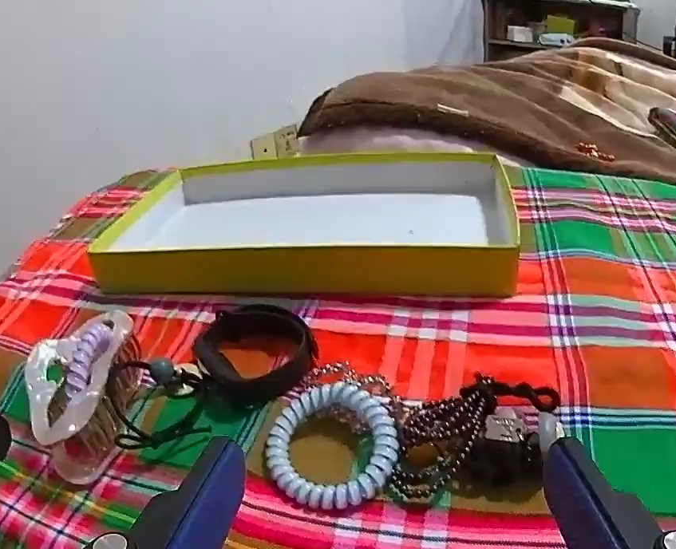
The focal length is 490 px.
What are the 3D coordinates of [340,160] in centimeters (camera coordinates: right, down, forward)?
(0.1, -9.3, 39.5)

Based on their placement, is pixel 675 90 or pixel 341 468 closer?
pixel 341 468

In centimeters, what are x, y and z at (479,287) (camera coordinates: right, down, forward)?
(7.7, 0.7, 26.0)

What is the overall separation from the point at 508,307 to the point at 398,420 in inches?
3.93

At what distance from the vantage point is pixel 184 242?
0.364 meters

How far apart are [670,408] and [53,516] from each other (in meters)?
0.278

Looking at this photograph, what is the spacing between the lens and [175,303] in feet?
0.967

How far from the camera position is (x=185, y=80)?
3.549ft

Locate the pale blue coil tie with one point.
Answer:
(333, 446)

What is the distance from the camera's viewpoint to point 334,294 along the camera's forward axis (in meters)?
0.281

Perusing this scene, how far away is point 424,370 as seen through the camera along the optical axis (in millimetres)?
222

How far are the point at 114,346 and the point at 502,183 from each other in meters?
0.273

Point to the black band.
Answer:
(255, 354)

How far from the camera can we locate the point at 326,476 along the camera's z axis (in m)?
0.180

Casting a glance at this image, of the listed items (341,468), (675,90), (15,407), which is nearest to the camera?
(341,468)

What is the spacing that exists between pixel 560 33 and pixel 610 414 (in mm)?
2388

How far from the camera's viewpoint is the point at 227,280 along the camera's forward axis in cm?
29.0

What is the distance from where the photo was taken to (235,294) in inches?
11.58

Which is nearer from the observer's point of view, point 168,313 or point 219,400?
point 219,400
